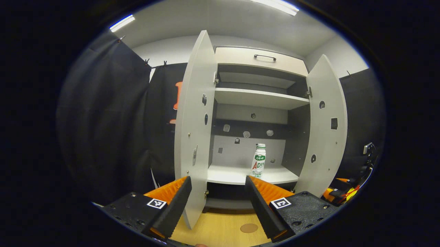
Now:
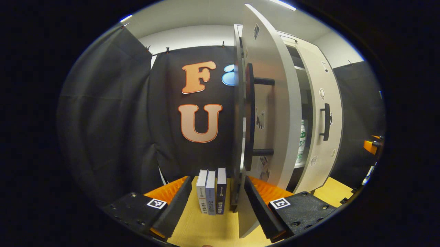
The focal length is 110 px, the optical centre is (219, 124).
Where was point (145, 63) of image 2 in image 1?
[144, 77]
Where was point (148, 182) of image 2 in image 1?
[140, 182]
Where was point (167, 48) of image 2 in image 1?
[165, 62]
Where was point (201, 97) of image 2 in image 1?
hidden
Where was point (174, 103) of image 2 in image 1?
[167, 116]
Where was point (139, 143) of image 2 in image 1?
[136, 148]
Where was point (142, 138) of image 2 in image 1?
[139, 144]
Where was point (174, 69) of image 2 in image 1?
[169, 83]
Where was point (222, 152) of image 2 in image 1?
hidden
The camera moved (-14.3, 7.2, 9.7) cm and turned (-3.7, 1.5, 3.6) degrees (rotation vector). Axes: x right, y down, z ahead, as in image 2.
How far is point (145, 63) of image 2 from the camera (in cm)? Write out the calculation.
Match in image 1: (144, 77)
Lens distortion: too large to triangulate
Depth by eye ~ 61.3 cm
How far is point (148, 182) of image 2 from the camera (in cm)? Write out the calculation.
Match in image 1: (140, 182)
Lens distortion: too large to triangulate
Depth by eye ~ 56.3 cm
